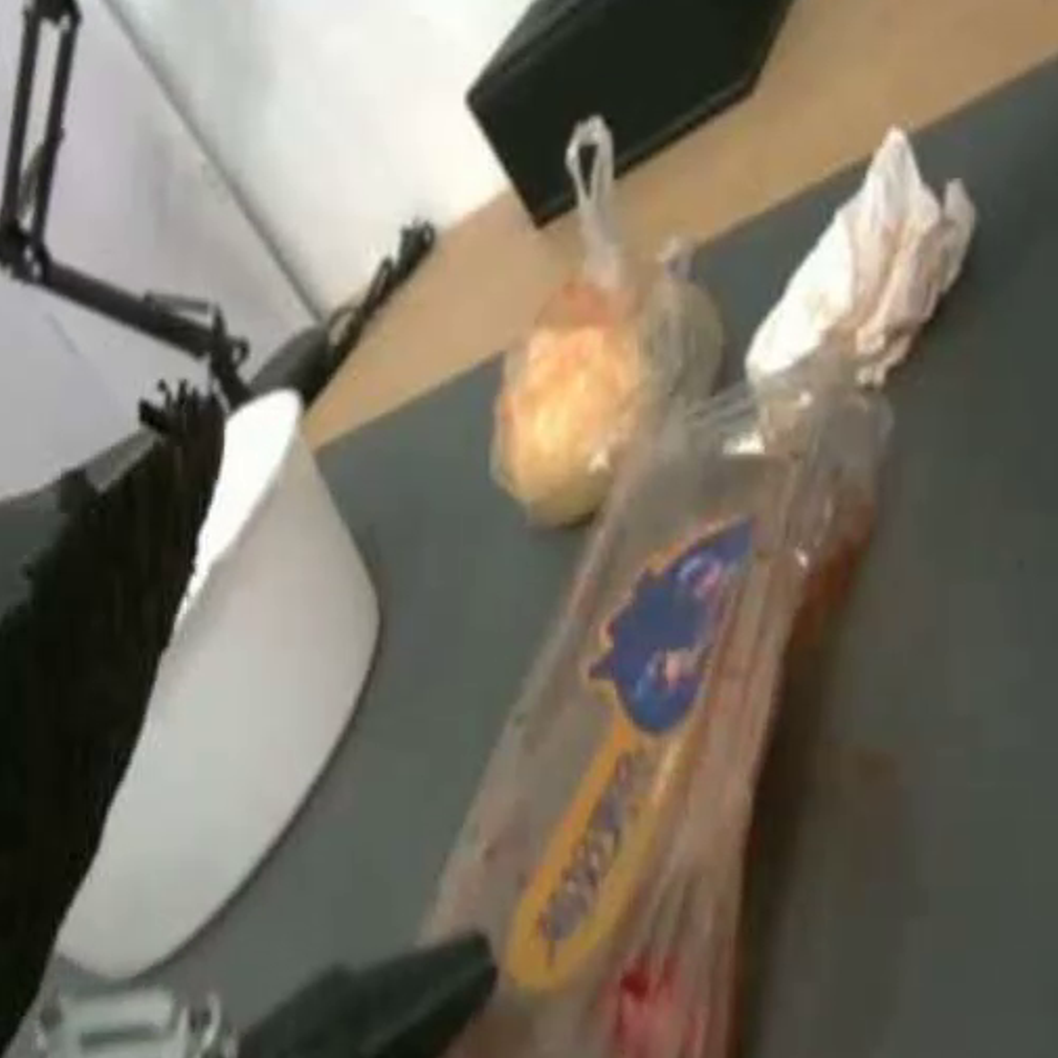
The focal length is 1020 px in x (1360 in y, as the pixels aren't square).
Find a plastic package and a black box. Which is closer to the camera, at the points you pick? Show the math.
Plastic package: pixel (623, 342), depth ≈ 42.2 cm
Black box: pixel (658, 28), depth ≈ 65.7 cm
Compare the depths: 42.2 < 65.7
Answer: plastic package
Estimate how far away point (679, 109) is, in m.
0.683
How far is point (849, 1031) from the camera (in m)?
0.231
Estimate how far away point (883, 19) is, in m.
0.573
